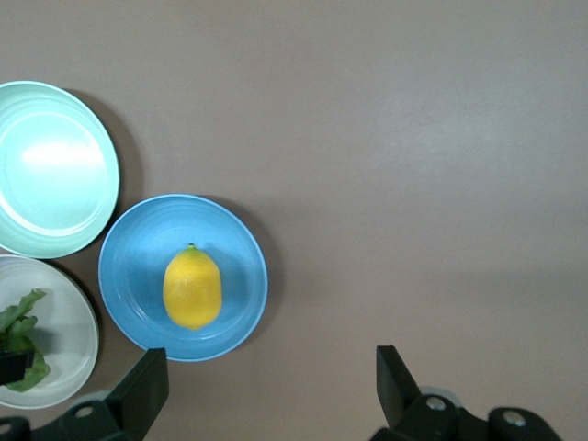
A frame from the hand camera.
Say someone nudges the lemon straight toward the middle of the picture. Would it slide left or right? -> right
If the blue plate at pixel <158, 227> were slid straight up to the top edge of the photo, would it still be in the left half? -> yes
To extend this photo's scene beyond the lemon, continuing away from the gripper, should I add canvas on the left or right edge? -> left
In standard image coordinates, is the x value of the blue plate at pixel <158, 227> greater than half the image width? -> no
